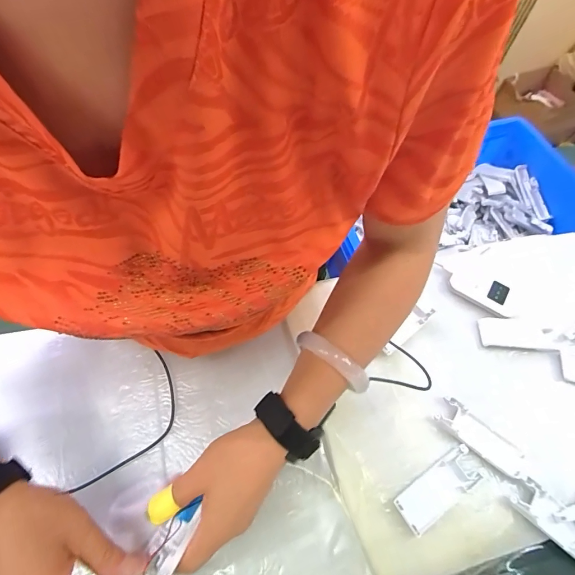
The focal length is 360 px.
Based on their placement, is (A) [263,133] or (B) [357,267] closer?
(A) [263,133]

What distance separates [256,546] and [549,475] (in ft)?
1.108

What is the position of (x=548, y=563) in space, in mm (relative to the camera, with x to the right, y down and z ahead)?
(275, 291, 377)

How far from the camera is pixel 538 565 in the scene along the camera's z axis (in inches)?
14.85

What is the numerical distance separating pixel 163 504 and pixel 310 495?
0.575ft

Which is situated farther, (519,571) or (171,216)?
(519,571)

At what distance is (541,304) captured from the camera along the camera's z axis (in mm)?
510

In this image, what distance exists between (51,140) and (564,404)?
58.2cm

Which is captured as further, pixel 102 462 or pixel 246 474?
pixel 102 462

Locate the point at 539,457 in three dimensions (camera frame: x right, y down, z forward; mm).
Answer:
(294, 198, 417)

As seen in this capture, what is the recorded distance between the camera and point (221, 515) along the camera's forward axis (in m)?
0.275

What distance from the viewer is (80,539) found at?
247mm

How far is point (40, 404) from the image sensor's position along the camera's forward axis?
1.371 feet

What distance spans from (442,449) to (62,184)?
44.5 cm

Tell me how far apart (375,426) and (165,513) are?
0.823 ft

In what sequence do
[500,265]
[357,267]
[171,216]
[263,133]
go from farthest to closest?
[500,265] > [357,267] > [171,216] > [263,133]

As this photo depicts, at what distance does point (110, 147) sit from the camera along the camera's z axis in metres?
0.175

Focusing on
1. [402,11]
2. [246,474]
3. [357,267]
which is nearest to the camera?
[402,11]

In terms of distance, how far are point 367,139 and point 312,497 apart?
1.237 ft

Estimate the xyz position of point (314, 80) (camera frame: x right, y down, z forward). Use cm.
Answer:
(1.1, -8.9, 15.4)

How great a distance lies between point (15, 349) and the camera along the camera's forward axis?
1.426ft

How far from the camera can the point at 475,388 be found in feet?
1.489

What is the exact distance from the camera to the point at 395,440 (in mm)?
424
